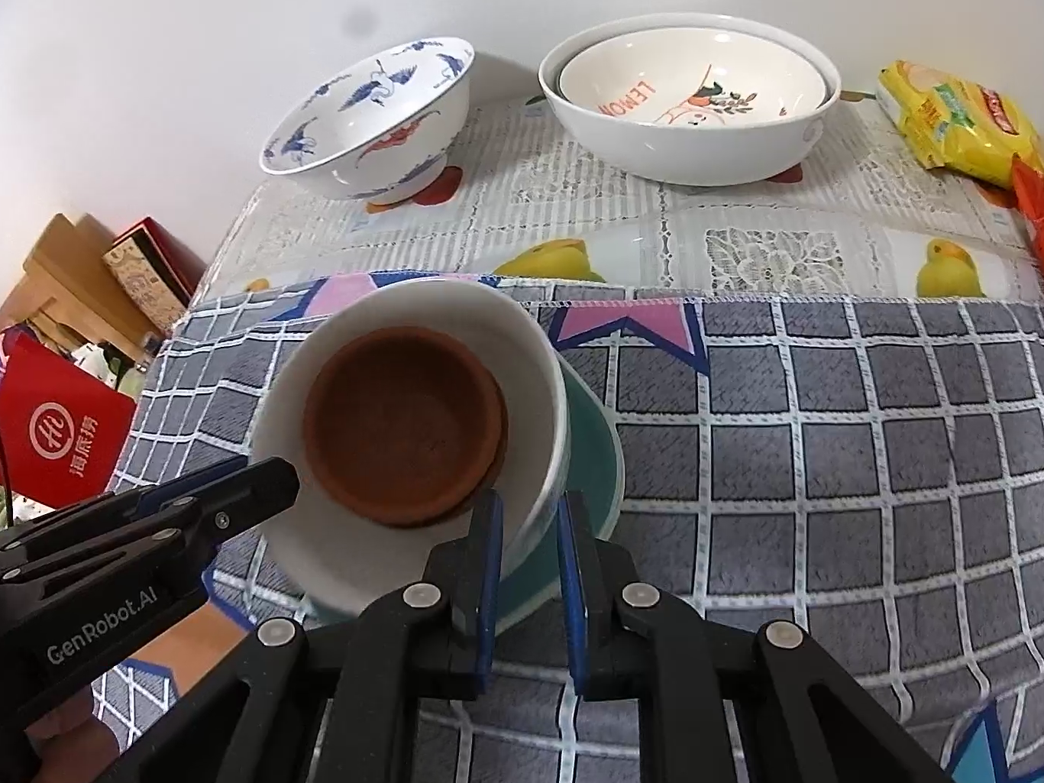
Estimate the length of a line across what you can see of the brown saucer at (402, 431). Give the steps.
Real size: about 7.2 cm
Edges: (331, 499), (475, 355)
Size in pixels = sqrt((475 - 331)^2 + (499 - 355)^2) = 204 px
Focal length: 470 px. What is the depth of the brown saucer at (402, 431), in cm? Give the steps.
Distance from the camera = focal length * real size / size in pixels = 470 * 7.2 / 204 = 16.6 cm
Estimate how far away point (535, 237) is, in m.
0.276
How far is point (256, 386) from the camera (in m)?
0.269
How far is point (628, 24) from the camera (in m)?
0.283
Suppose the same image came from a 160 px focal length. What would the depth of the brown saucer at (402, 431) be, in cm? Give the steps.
Distance from the camera = focal length * real size / size in pixels = 160 * 7.2 / 204 = 5.6 cm
